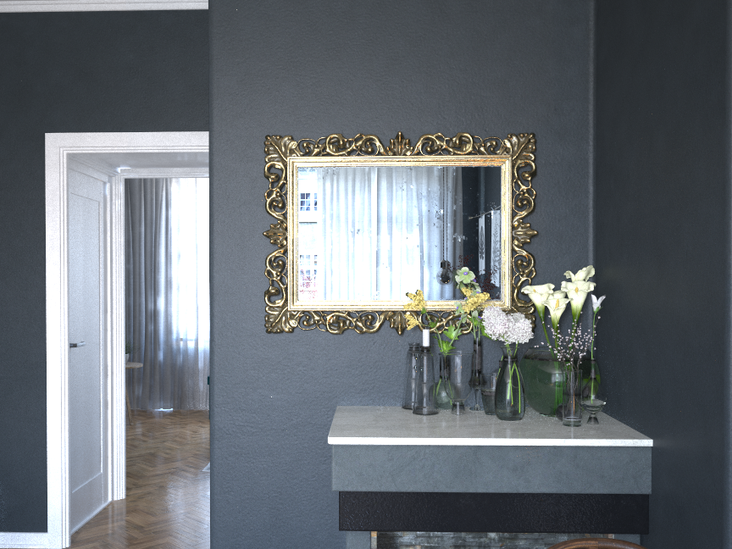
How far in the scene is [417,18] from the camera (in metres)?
2.95

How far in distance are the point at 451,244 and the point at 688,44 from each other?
112 centimetres

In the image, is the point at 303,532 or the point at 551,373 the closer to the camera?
the point at 551,373

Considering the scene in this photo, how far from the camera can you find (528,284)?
2.94 meters

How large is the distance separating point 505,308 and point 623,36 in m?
1.04

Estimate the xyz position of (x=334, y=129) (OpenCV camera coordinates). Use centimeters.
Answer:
(-12, -57, 295)

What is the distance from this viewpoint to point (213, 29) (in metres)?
2.96

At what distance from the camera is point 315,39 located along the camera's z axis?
9.70 ft

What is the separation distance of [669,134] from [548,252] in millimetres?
816

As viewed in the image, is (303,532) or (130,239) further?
(130,239)

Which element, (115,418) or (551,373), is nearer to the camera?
(551,373)

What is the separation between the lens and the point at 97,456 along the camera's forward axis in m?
4.75

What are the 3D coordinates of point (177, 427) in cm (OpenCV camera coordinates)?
(-192, 156, 755)

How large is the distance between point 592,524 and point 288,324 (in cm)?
130

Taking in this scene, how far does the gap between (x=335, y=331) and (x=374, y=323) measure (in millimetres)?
161

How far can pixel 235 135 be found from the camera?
2952 millimetres

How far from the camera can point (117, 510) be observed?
474cm

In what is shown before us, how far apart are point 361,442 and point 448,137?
4.07 ft

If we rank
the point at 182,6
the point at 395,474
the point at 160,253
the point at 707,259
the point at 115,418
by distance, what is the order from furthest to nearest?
the point at 160,253 > the point at 115,418 > the point at 182,6 > the point at 395,474 > the point at 707,259

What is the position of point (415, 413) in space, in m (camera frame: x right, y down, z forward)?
(0.18, 0.51, 2.73)

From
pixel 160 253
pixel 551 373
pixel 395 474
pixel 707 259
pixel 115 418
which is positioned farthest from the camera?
pixel 160 253

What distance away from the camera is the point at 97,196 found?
4762 mm

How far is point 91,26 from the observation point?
13.5 feet
